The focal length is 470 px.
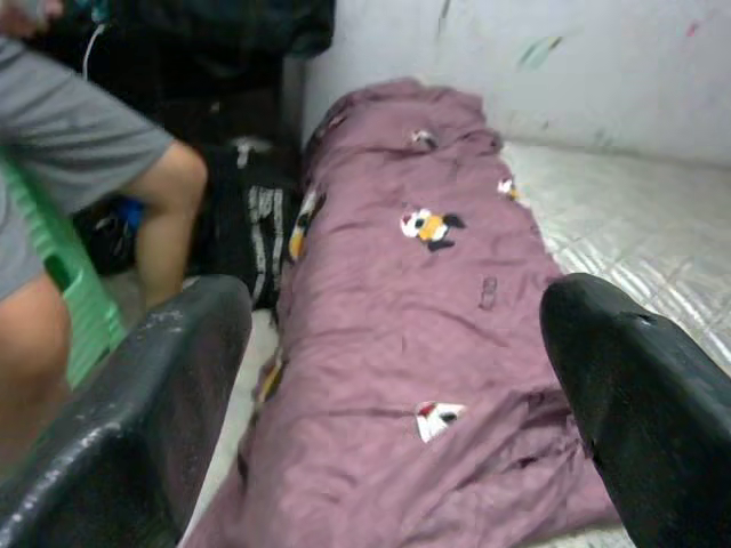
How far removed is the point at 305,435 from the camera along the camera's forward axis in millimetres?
470

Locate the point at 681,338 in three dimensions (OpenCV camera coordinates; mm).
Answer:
(47, 9, 70)

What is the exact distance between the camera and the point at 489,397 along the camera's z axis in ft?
1.48

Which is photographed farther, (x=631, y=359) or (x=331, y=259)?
(x=331, y=259)

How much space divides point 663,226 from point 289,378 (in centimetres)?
94.1

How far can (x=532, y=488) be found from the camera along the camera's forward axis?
410mm

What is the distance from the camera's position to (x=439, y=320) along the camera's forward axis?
640mm

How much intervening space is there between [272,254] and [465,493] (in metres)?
0.89

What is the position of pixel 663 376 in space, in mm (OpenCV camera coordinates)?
(41, 14, 64)

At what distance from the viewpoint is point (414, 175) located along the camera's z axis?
1039 mm

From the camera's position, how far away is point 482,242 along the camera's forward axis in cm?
83.8

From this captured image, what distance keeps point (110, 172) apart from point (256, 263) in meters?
0.46

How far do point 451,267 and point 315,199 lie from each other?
39.4cm

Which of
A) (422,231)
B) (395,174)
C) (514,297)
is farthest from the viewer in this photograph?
(395,174)

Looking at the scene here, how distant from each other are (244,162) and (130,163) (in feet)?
1.21

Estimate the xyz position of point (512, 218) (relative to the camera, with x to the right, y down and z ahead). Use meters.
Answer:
(0.291, -0.115, 0.938)

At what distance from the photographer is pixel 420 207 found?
3.016ft

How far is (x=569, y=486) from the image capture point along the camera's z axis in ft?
1.37

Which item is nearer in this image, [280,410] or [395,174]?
[280,410]

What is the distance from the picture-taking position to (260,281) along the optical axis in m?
1.20

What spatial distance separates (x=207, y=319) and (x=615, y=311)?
0.224ft

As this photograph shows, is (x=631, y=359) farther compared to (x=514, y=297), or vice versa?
(x=514, y=297)

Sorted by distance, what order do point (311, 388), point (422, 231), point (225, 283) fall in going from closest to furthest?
point (225, 283)
point (311, 388)
point (422, 231)
